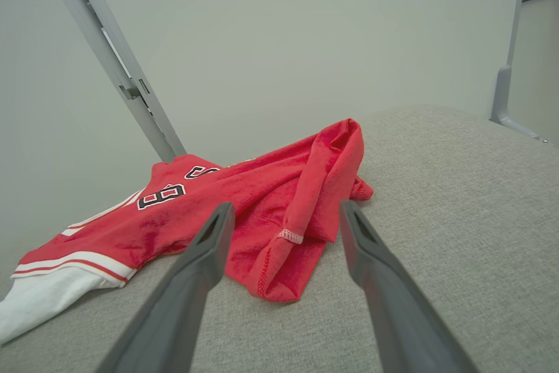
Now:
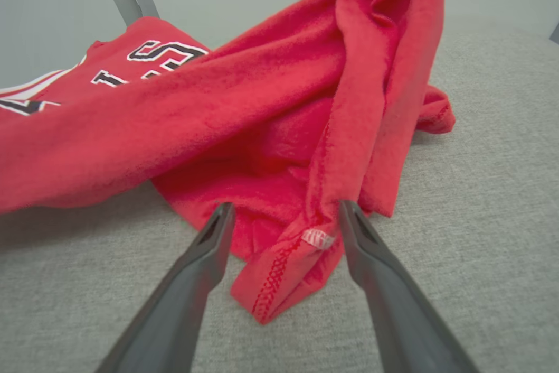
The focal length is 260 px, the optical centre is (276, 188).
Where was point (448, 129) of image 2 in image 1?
[368, 198]
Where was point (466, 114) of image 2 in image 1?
[387, 181]
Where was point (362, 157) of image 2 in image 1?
[302, 221]
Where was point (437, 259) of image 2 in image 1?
hidden
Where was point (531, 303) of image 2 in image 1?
[425, 290]
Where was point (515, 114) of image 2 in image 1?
[419, 175]
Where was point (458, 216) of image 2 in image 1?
hidden
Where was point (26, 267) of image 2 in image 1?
[119, 323]
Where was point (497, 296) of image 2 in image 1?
hidden
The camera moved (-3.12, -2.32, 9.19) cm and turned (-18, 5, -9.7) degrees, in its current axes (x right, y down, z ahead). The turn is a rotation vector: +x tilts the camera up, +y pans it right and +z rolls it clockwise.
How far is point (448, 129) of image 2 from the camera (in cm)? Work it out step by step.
Same point in image 1: (368, 198)
Lens distortion: small
Corrected for the turn = (368, 198) rotated by (18, -5, 9.7) degrees = (349, 130)
Disparity in x = 349 - 448 = -99 px
Pixels from centre = 349 - 276 = 73 px
Depth = (focal length * move right - pixels from centre * move ahead) / disparity = (260 * (-3.12) - 73 * 9.19) / (-99) = (-811.2 - 670.87) / (-99) = -1482.07 / (-99) = 15.0 cm
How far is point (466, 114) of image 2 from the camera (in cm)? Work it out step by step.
Same point in image 1: (387, 181)
Lens distortion: small
Corrected for the turn = (387, 181) rotated by (18, -5, 9.7) degrees = (372, 116)
Disparity in x = 372 - 466 = -94 px
Pixels from centre = 372 - 276 = 96 px
Depth = (focal length * move right - pixels from centre * move ahead) / disparity = (260 * (-3.12) - 96 * 9.19) / (-94) = (-811.2 - 882.24) / (-94) = -1693.44 / (-94) = 18.0 cm
